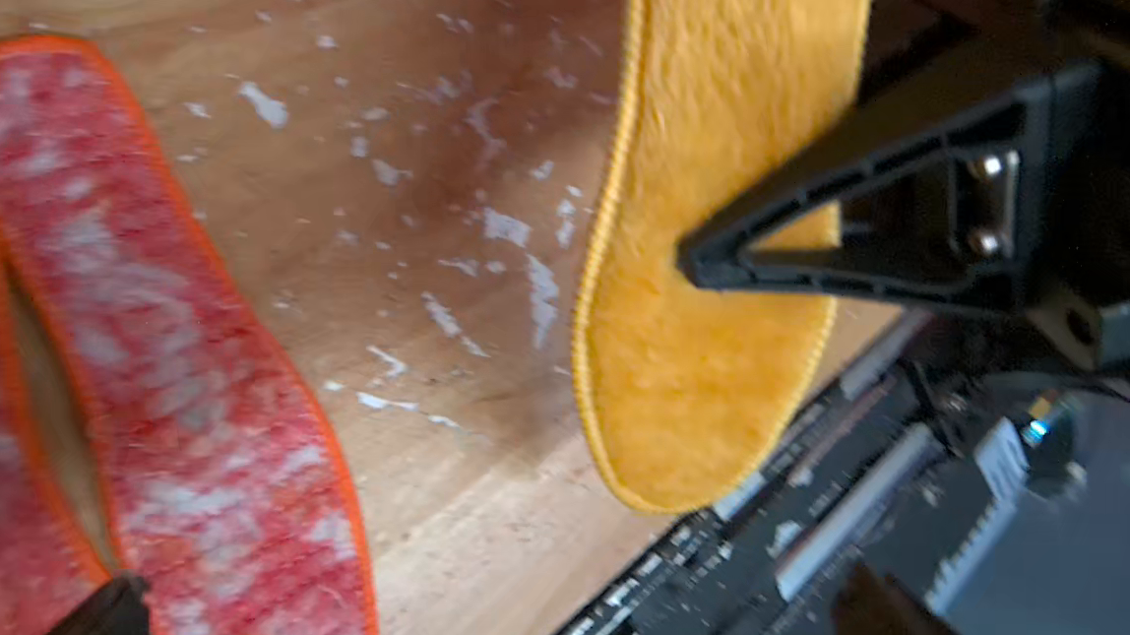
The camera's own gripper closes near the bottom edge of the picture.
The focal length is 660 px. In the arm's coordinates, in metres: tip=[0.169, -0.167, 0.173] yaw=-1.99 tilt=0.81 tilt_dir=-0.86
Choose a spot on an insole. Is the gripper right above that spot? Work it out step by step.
Insole: at (233, 518)
Spot straight below the gripper: (293, 493)
Offset right in the picture ≈ -0.019 m
Offset up in the picture ≈ -0.006 m
Picture right, in the arm's axes = (cos(yaw), sin(yaw)) = (cos(-1.99), sin(-1.99)) = (-0.407, -0.913)
Picture up, in the arm's axes = (-sin(yaw), cos(yaw)) = (0.913, -0.407)
Move = offset right · picture right + offset up · picture up = -0.019 · (-0.407, -0.913) + (-0.006) · (0.913, -0.407) = (0.002, 0.020) m
Goal = tip + move = (0.169, -0.167) + (0.002, 0.020) = (0.171, -0.147) m
Length of the move = √(0.002² + 0.020²) = 0.02010 m
Lined up (within 0.02 m)? 0.02010 ≥ 0.02, so no
